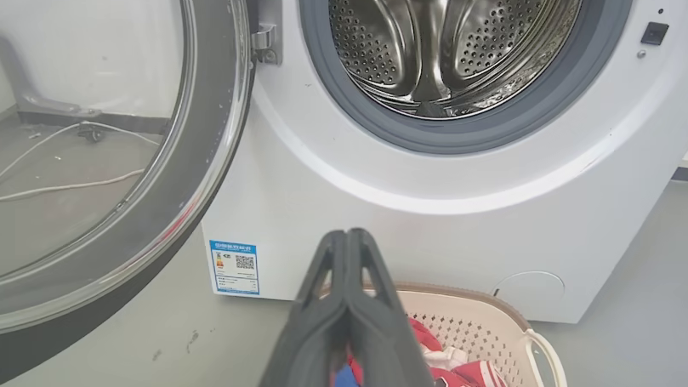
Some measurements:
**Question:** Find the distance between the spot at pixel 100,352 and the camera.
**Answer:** 0.619 m

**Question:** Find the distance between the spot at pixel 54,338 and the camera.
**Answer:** 0.327 m

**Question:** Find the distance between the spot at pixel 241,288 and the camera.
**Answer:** 0.666 m

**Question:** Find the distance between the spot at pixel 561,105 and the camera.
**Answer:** 0.478 m

